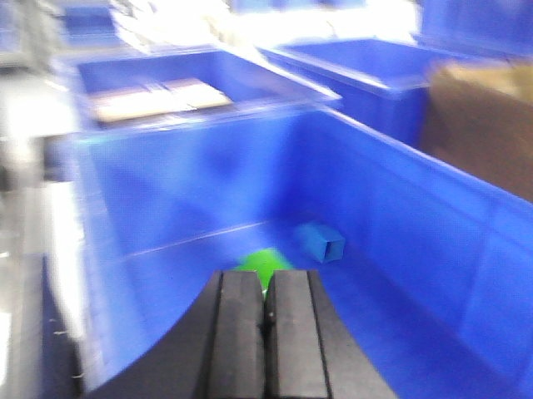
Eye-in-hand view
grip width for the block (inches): 1.9
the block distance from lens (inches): 20.0
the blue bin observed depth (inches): 17.5
